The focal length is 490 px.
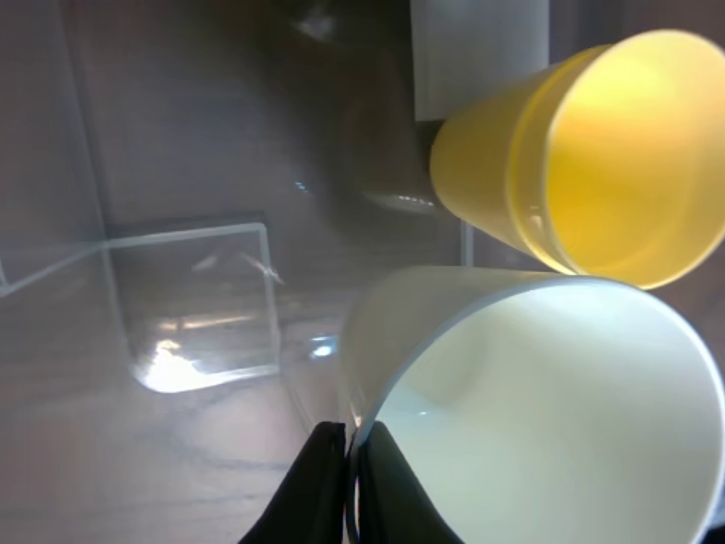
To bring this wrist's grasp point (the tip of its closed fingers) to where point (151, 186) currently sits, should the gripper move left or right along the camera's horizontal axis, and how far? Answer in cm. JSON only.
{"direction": "left", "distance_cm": 8.5}

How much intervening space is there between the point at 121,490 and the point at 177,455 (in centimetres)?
3.2

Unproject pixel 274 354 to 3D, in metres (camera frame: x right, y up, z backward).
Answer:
(-0.044, -0.041, -0.242)

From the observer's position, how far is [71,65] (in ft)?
0.607

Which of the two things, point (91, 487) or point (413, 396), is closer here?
point (413, 396)

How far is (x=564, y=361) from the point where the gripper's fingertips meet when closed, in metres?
0.073

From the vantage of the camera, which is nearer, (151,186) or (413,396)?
(413,396)

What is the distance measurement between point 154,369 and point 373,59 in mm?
174

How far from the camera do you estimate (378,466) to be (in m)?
0.073

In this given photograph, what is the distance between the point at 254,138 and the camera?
0.696 feet

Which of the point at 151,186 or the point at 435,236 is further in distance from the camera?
the point at 435,236

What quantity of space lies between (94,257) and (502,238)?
16.9cm

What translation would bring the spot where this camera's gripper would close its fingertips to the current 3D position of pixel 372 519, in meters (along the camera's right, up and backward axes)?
(0.006, 0.002, 0.031)

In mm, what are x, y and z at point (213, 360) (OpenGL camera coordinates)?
(-72, -43, -234)

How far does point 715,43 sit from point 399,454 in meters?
0.303

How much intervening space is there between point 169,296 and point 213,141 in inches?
2.86

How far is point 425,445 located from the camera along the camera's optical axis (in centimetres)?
15.3

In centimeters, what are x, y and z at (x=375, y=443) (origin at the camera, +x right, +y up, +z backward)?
(0.2, -2.8, -8.1)

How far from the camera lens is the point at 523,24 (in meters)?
0.233

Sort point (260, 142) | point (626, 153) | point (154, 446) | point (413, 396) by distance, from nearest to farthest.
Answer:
point (413, 396) → point (626, 153) → point (260, 142) → point (154, 446)

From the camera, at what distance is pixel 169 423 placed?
0.775 feet

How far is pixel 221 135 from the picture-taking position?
0.681 ft

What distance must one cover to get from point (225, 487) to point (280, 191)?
0.518ft

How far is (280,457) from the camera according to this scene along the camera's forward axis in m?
0.259

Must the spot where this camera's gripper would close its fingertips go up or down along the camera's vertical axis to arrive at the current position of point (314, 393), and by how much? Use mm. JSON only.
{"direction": "down", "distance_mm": 29}

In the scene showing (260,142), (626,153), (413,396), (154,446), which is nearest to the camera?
(413,396)

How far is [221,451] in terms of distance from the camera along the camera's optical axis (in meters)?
0.248
